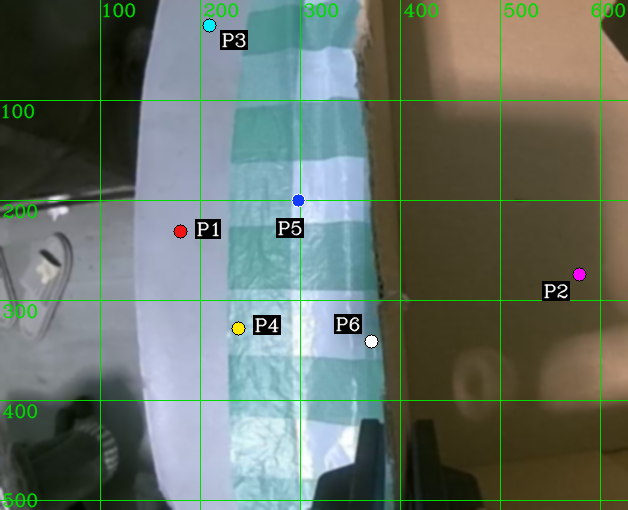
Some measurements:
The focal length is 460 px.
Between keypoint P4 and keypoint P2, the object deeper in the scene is keypoint P4.
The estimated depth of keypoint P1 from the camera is 218 mm.
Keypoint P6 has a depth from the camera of 193 mm.
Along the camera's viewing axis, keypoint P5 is 206 mm out.
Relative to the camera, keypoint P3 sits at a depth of 226 mm.
